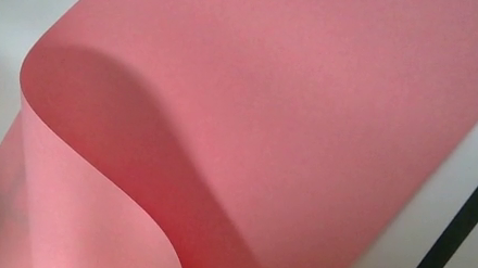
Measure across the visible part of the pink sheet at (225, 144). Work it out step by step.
Actual span ≈ 9.7 cm
Endpoints: (70, 11), (356, 257)
Apparent span = √((356 − 70)² + (257 − 11)²) = 377 px
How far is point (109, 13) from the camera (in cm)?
11.4
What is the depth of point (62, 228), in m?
0.11
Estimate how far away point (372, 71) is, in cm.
9.0
